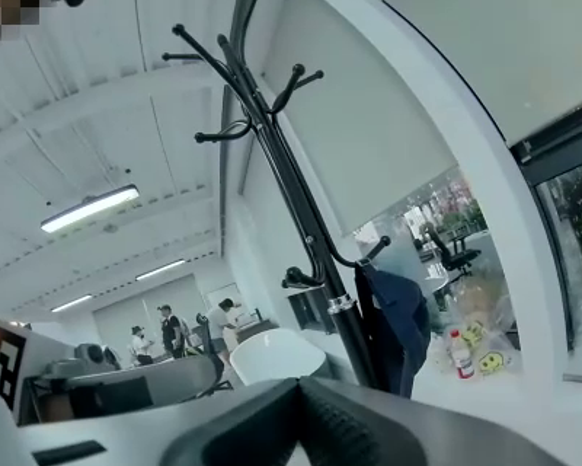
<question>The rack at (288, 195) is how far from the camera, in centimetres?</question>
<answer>40.8 cm.</answer>
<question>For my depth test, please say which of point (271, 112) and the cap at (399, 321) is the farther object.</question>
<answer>Point (271, 112).</answer>
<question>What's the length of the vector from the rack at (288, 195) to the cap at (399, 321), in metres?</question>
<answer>0.298 m.</answer>
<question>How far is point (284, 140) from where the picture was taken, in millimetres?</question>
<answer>442 mm.</answer>
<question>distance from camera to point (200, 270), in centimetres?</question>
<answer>395.4 cm.</answer>
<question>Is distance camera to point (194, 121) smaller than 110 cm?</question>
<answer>No.</answer>
